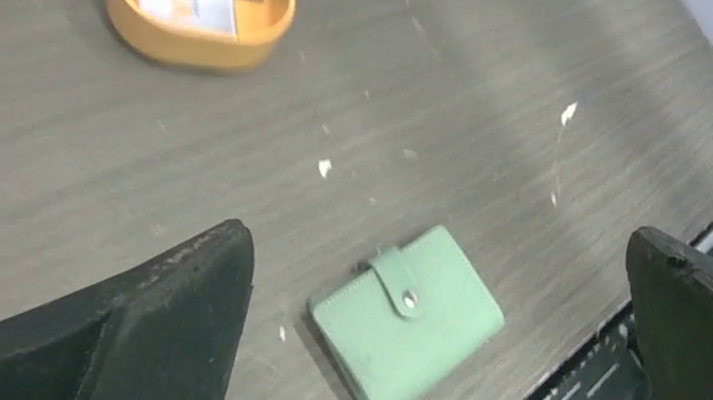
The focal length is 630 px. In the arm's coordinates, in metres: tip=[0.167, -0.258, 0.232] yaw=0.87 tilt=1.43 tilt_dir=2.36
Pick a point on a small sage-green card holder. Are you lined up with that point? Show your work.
Small sage-green card holder: at (412, 316)
Going straight down, the gripper lands at: (222, 389)
Error right in the picture ≈ 0.097 m
Error up in the picture ≈ 0.048 m
Picture right, in the arm's axes = (cos(yaw), sin(yaw)) = (cos(0.87), sin(0.87)) = (0.645, 0.764)
Picture up, in the arm's axes = (-sin(yaw), cos(yaw)) = (-0.764, 0.645)
Move = error right × picture right + error up × picture up = 0.097 × (0.645, 0.764) + 0.048 × (-0.764, 0.645) = (0.026, 0.105) m
New position = tip + move = (0.167, -0.258) + (0.026, 0.105) = (0.193, -0.153) m
Length of the move = √(0.026² + 0.105²) = 0.108 m
Lined up (within 0.02 m)? 0.108 ≥ 0.02, so no
